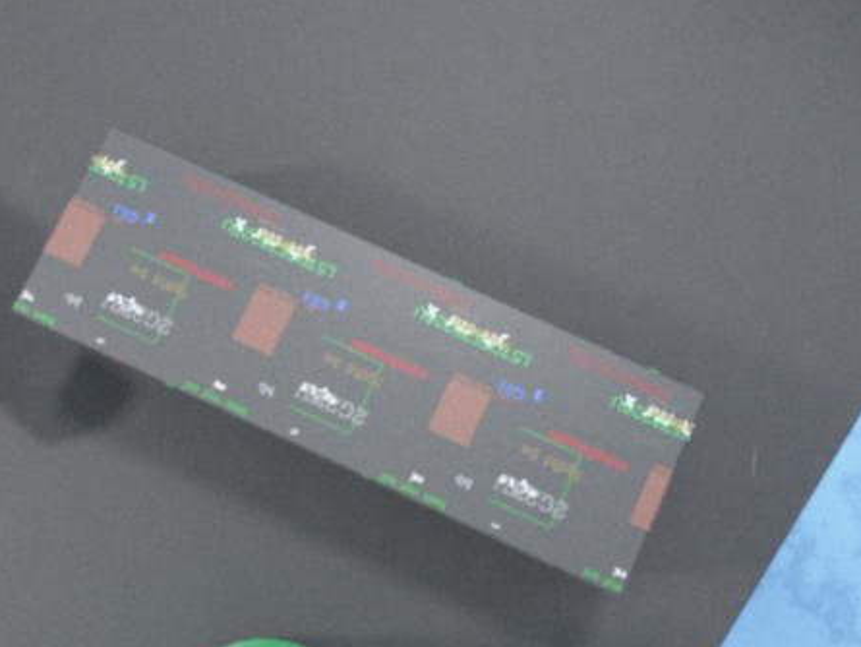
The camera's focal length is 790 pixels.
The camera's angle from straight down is 11 degrees.
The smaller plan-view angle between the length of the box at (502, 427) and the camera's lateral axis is 25 degrees.
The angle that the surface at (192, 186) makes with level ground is 0 degrees.
